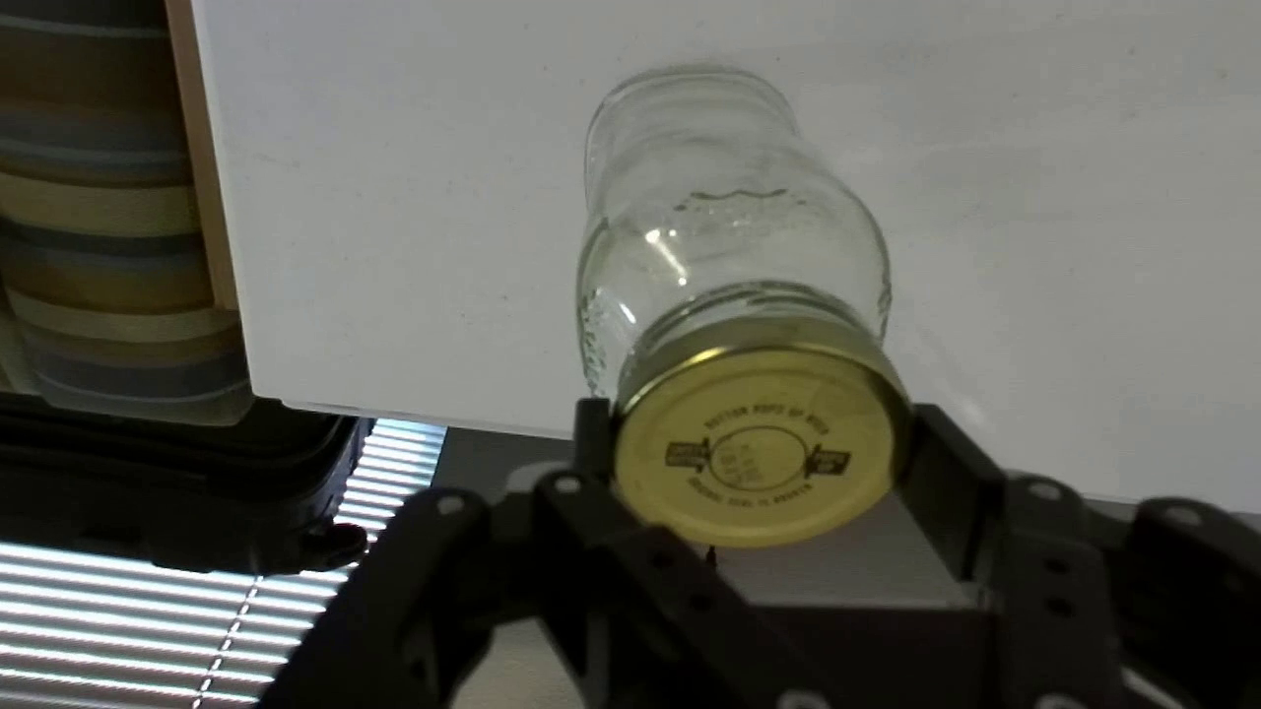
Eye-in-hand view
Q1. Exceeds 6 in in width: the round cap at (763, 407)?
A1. No.

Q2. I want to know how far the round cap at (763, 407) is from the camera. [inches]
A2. 5.9 in.

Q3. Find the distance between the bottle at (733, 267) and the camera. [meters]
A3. 0.166 m.

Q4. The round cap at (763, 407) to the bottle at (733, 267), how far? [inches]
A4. 1.4 in.

